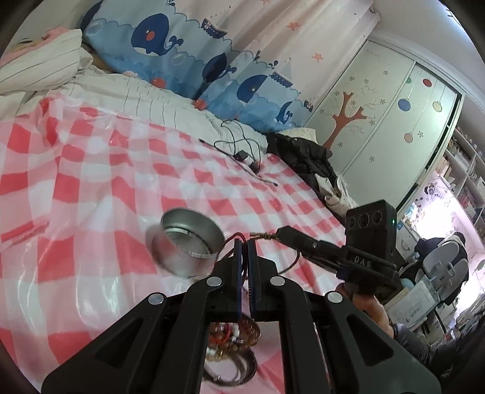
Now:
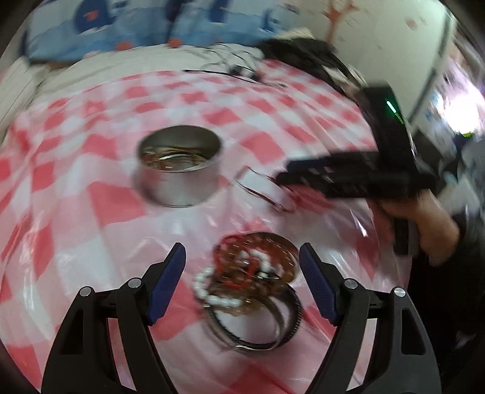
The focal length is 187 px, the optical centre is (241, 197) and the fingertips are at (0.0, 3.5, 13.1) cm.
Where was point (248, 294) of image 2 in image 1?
[222, 348]
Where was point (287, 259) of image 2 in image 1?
[252, 332]
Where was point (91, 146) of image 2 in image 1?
[119, 191]
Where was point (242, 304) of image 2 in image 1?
[215, 354]
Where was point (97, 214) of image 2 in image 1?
[119, 260]
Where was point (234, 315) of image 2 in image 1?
[208, 360]
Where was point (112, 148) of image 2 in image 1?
[133, 200]
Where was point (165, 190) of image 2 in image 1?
[174, 260]
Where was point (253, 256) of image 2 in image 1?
[230, 325]
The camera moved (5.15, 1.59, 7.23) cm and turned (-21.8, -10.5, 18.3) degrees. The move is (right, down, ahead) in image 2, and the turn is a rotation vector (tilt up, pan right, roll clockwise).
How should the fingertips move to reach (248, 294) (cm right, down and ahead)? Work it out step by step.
Same point in image 1: (222, 348)
Lens distortion: too large to triangulate
Depth by eye ≈ 13.7 cm
Right of the camera ≈ 0.6 cm
Down from the camera ≈ 7.9 cm
Offset = (right, down, depth) − fingertips = (0.6, 7.9, 13.7) − (0.0, 3.5, 13.1) = (0.6, 4.4, 0.6) cm
Between the fingers? no
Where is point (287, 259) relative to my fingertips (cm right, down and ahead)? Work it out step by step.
Same point in image 1: (252, 332)
Lens distortion: too large to triangulate
Depth by eye ≈ 17.0 cm
Right of the camera ≈ 4.5 cm
Down from the camera ≈ 6.1 cm
Offset = (right, down, depth) − fingertips = (4.5, 6.1, 17.0) − (0.0, 3.5, 13.1) = (4.5, 2.6, 3.9) cm
Between the fingers? no
